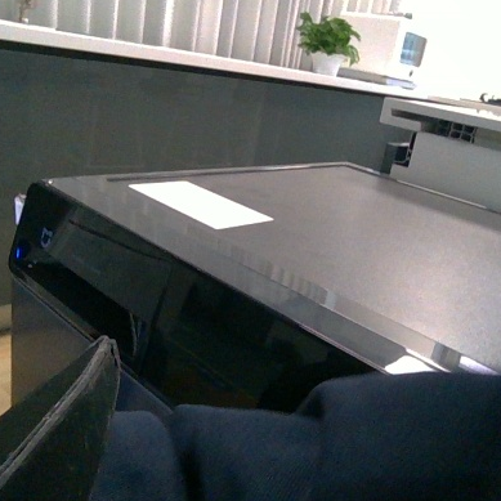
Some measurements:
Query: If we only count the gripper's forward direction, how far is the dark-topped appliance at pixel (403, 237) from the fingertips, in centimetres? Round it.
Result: 37 centimetres
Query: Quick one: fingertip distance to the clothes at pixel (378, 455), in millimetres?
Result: 28 millimetres
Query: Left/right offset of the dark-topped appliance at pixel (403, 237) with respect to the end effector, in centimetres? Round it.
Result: 12 centimetres right
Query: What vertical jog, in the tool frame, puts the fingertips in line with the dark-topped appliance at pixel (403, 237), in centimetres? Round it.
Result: 20 centimetres down
